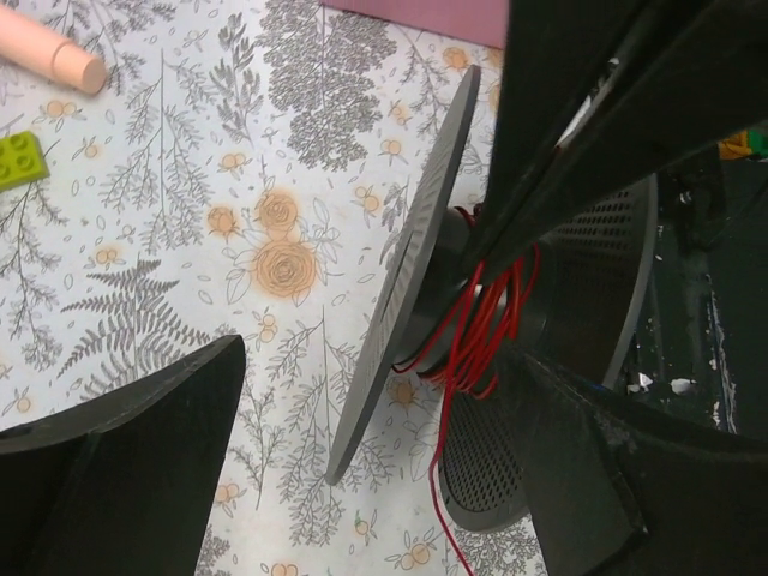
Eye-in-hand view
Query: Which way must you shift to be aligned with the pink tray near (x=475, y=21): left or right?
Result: right
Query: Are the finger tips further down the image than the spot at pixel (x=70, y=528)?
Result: no
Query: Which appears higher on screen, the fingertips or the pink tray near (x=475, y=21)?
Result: the pink tray near (x=475, y=21)
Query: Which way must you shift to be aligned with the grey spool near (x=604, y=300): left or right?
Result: right
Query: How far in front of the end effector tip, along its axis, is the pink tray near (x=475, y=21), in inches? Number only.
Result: 11.8
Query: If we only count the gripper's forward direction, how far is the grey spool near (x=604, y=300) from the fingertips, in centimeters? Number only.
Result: 2.0
